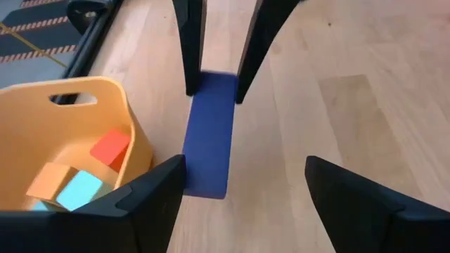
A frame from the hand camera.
Prompt: How broad is the long blue block at x=207, y=147 (millimetres)? No need to be exact. Format: JSON
Response: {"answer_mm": 24}

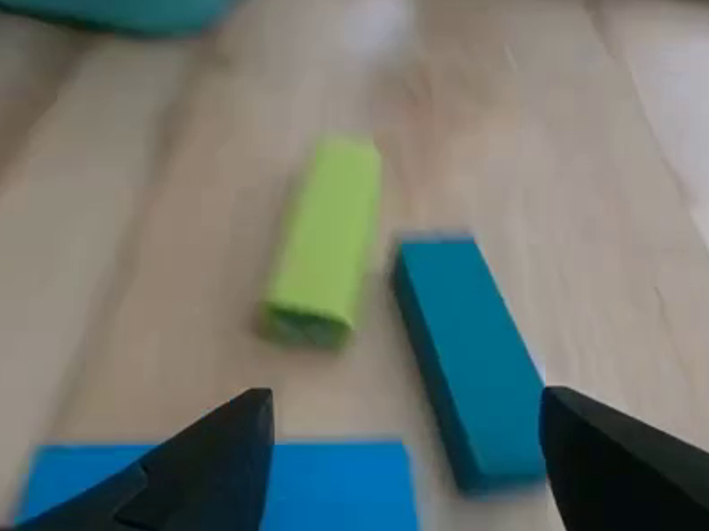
Prompt: How broad is the lime-green bar at x=318, y=273 (millimetres)? No need to be exact. Format: JSON
Response: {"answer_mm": 23}

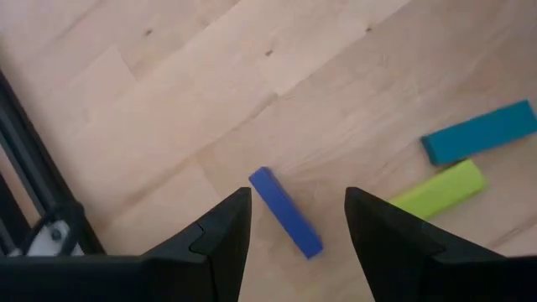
Prompt: How broad is the blue bar at x=299, y=229 (millimetres)? No need to be exact. Format: JSON
Response: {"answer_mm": 16}

